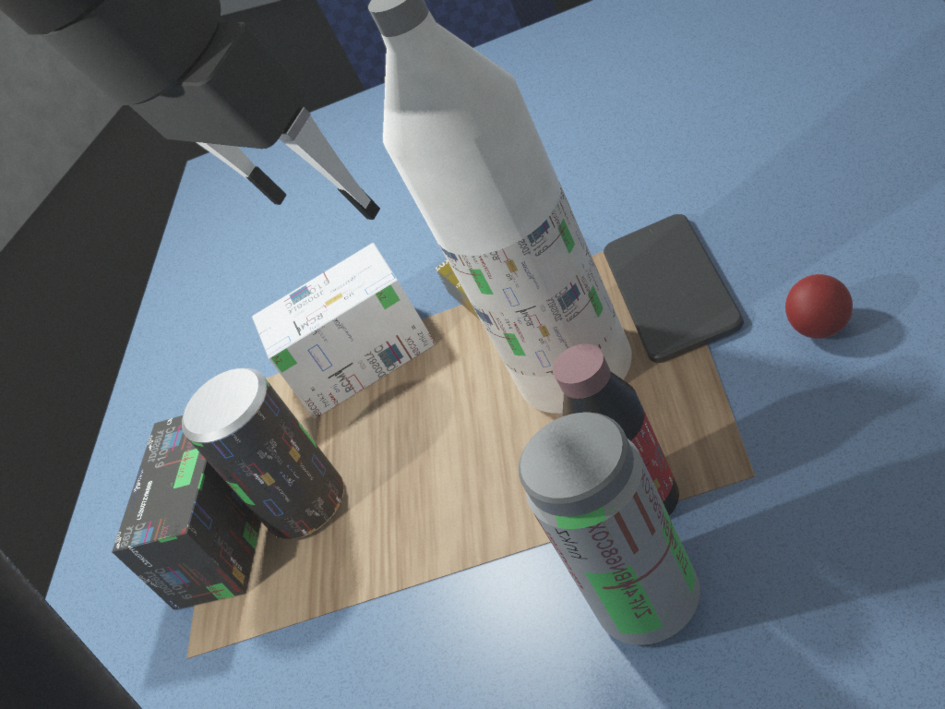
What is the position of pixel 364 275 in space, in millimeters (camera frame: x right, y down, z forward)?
(-86, -63, 854)

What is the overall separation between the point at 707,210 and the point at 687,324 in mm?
137

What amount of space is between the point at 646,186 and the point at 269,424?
39.3 centimetres

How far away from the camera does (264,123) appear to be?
1.699 ft

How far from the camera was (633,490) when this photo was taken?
0.538 meters

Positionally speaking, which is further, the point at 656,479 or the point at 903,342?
the point at 903,342

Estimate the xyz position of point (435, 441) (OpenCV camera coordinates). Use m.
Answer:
(-0.028, 0.065, 0.800)

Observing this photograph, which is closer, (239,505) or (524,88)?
(239,505)

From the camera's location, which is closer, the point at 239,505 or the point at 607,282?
the point at 239,505

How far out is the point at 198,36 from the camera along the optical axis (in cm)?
50.0

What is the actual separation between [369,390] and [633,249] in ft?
0.786

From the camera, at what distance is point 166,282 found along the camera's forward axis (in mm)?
1131

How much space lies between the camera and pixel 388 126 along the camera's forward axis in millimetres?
637

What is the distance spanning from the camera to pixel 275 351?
83.0 centimetres

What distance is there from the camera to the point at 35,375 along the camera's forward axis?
265.9 centimetres

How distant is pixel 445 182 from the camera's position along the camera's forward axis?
633 millimetres

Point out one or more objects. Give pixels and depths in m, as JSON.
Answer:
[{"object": "bottle", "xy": [493, 201], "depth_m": 0.643}, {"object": "phone", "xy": [672, 288], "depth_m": 0.801}]

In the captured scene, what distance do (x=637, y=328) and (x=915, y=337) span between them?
0.191 meters
